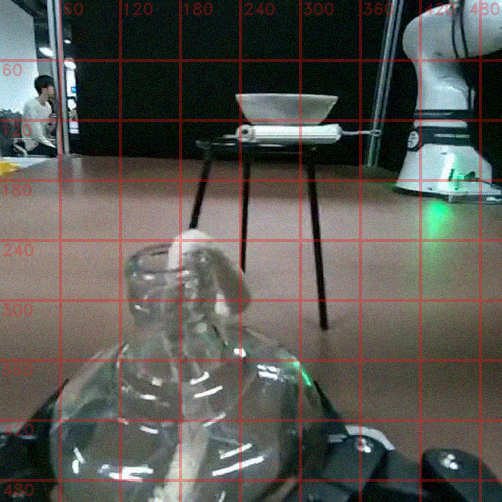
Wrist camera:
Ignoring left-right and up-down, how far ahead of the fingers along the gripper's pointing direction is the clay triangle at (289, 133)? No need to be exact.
0.11 m.
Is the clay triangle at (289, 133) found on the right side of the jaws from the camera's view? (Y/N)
Y.
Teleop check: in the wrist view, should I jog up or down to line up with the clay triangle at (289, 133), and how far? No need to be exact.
Up by 0.11 m.
